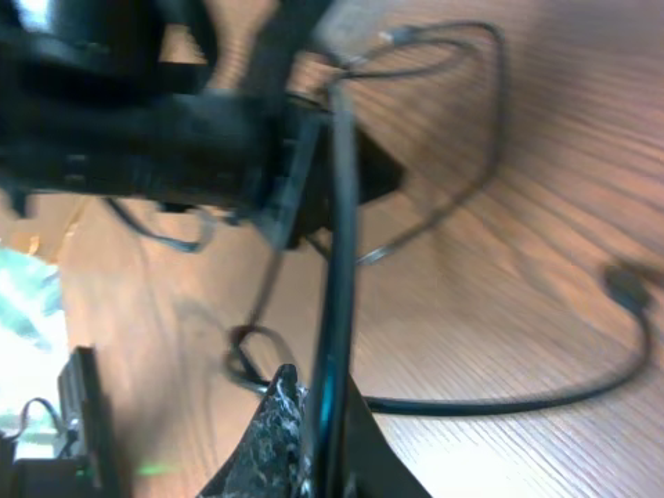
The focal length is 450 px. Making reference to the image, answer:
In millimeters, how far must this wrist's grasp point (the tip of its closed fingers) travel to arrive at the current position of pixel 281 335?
265

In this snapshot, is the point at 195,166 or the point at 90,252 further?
the point at 90,252

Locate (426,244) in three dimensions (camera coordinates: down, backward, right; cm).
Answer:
(-0.3, -29.7, 6.1)

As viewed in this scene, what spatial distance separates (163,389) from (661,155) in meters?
0.435

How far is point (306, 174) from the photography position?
0.190 metres

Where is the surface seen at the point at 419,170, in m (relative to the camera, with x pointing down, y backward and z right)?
(-0.055, -0.321, 0.061)

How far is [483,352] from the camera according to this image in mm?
249

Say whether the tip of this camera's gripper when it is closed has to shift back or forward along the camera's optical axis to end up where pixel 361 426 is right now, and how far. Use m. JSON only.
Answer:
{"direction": "back", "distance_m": 0.028}

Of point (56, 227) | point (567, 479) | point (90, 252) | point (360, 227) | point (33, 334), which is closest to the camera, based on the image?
point (567, 479)

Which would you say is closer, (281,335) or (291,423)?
(291,423)

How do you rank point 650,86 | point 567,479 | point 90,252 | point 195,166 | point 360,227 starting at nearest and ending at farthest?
point 195,166
point 567,479
point 650,86
point 360,227
point 90,252

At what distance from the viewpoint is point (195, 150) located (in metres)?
0.182

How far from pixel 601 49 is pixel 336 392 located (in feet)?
0.917

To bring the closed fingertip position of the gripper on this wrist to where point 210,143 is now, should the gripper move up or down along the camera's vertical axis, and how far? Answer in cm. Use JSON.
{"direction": "up", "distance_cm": 7.9}

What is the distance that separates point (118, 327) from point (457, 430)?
18.29 inches

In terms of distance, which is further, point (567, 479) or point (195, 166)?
point (567, 479)

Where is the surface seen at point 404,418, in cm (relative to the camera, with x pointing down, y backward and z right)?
(9.9, -26.5, 4.2)

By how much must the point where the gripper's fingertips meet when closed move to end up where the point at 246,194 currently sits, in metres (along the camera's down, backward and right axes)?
(-0.059, -0.109, -0.032)

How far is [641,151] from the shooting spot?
0.233 metres

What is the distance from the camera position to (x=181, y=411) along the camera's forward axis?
409 mm

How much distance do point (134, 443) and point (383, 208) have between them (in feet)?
1.144

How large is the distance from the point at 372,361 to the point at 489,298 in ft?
0.275

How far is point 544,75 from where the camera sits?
28.3 centimetres

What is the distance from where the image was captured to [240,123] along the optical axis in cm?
19.4

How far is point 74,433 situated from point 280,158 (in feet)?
1.467

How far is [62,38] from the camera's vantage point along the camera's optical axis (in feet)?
0.454

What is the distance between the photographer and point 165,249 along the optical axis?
21.39 inches
